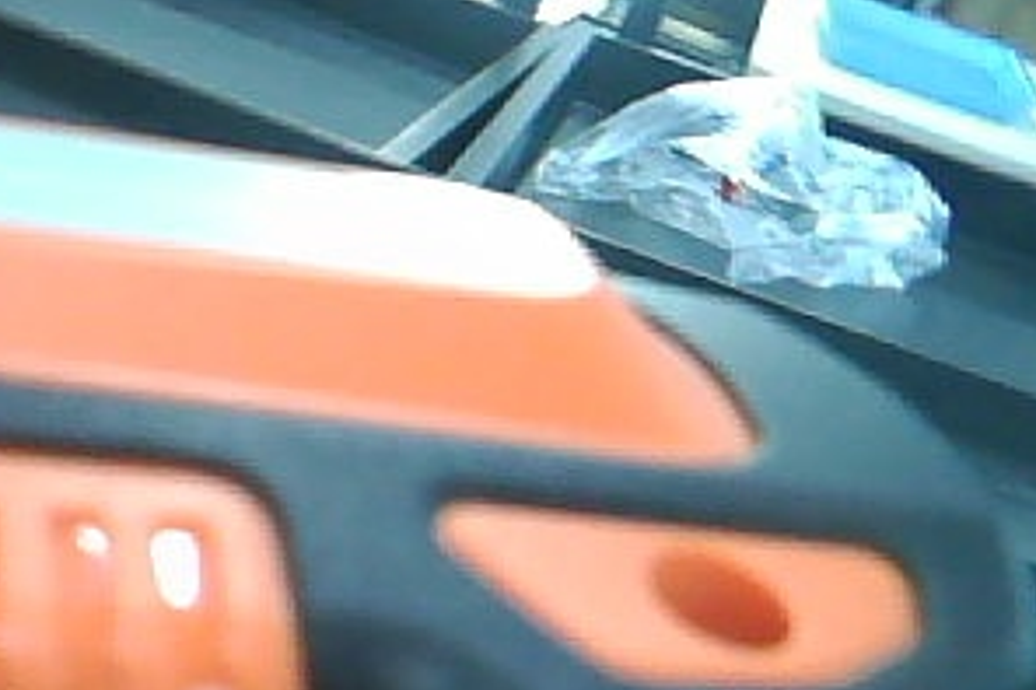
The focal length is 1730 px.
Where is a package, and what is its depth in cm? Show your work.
Pixel: (733, 166)
Opposite edges: (611, 116), (942, 261)
Apparent span = sqrt((942 - 611)^2 + (261 - 116)^2) = 361 px
Real span ≈ 29.6 cm
Distance = focal length * real span / apparent span = 1730 * 29.6 / 361 = 141.9 cm
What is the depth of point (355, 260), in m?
0.080
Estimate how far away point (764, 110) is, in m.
1.458
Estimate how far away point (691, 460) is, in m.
0.069
